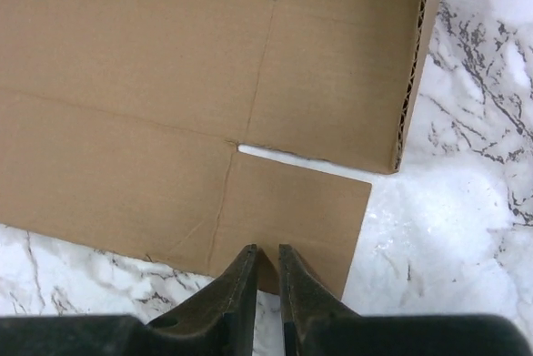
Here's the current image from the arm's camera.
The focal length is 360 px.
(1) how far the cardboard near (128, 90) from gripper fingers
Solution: The gap is 9 cm.
